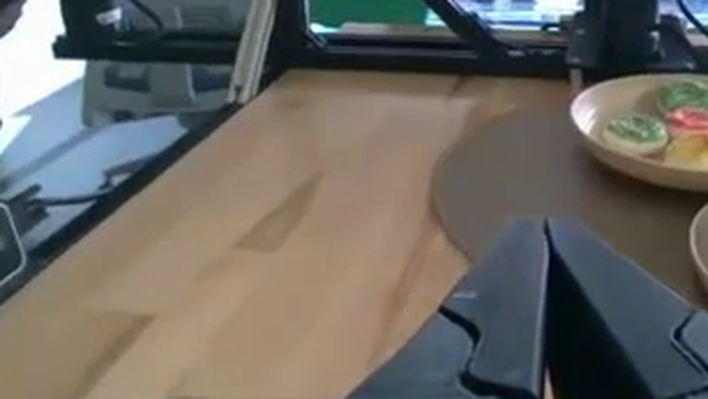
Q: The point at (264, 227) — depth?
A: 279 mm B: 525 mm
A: B
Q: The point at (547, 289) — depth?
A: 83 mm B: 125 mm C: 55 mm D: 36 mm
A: A
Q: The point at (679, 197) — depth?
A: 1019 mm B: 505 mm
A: B
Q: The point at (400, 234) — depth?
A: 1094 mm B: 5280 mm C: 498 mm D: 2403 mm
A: C
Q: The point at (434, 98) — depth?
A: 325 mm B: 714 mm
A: B
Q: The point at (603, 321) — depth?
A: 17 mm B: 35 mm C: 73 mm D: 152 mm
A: C
